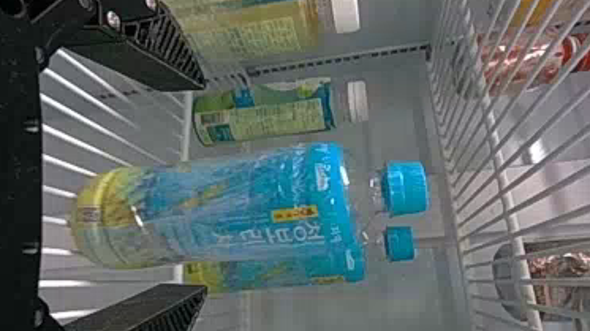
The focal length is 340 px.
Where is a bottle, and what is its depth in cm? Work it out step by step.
Position in the image: (280, 203)
Edge pixels: (71, 223), (427, 188)
Apparent size = sqrt((427 - 71)**2 + (223 - 188)**2) = 358 px
Physical size ~ 20.7 cm
Distance from the camera = focal length * physical size / apparent size = 340 * 20.7 / 358 = 19.7 cm
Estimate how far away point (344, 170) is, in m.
0.190
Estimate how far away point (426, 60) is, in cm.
50.5
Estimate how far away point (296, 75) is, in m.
0.527
